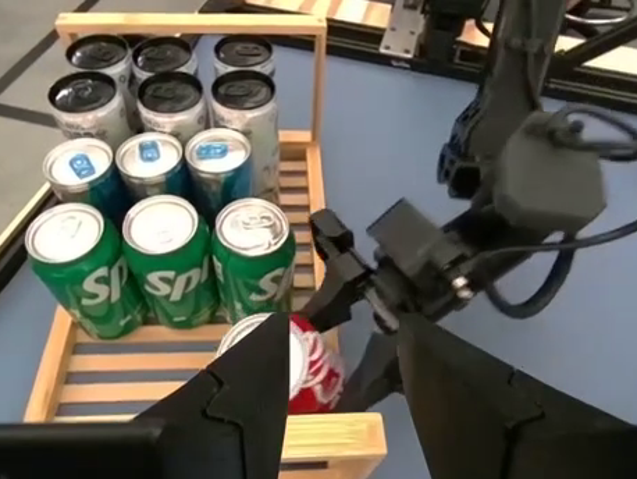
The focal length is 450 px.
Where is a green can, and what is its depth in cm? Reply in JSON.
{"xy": [78, 263], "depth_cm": 32.0}
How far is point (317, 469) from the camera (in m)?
0.332
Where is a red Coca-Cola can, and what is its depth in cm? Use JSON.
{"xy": [316, 364], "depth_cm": 28.4}
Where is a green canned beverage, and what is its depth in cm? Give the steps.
Position in the image: (253, 242)
Endpoints: (215, 265), (295, 249)
Size in pixels = √((295 − 215)² + (265 − 249)²) = 82 px
True size ≈ 6.1 cm
Depth = focal length × true size ÷ size in pixels = 450 × 6.1 ÷ 82 = 33.5 cm
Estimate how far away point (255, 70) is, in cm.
38.3
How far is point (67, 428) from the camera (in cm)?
3.6
